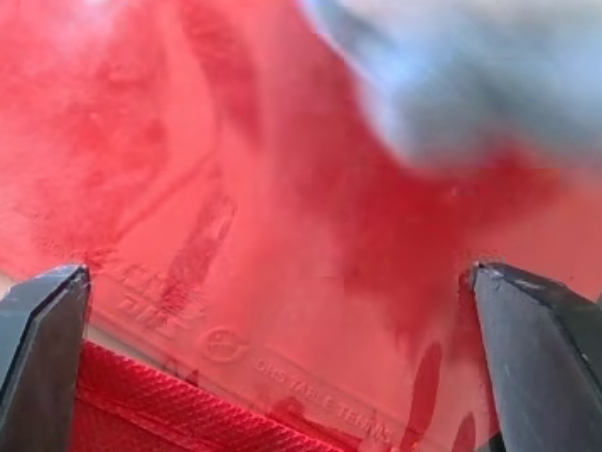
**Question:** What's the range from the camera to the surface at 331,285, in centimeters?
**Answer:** 14.2 cm.

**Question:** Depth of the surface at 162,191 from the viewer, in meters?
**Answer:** 0.145 m.

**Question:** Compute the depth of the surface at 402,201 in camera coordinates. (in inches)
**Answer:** 5.9 in.

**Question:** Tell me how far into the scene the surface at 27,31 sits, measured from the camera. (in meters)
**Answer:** 0.153 m.

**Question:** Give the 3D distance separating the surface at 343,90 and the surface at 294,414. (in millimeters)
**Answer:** 74 mm.

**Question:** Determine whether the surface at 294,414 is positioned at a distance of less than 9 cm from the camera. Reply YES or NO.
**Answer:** NO.

